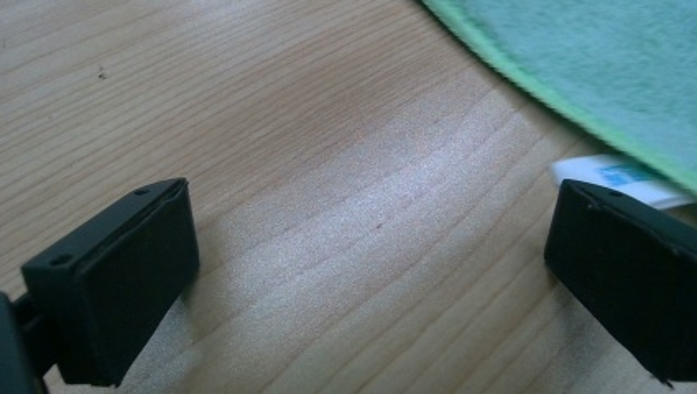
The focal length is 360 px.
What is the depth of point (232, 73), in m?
0.119
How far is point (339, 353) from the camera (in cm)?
8.6
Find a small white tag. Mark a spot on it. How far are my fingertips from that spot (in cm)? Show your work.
Where the fingertips would meet: at (380, 217), depth ≈ 11.2 cm
Small white tag: at (627, 178), depth ≈ 10.0 cm
Ahead = object depth - fingertip depth = 10.0 - 11.2 = -1.2 cm
Right of the fingertips ≈ 6.9 cm
Down from the fingertips ≈ -1.2 cm
Distance = √(ahead² + right² + down²) = √((-1.2)² + 6.9² + (-1.2)²) = 7.1 cm
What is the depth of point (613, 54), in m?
0.124
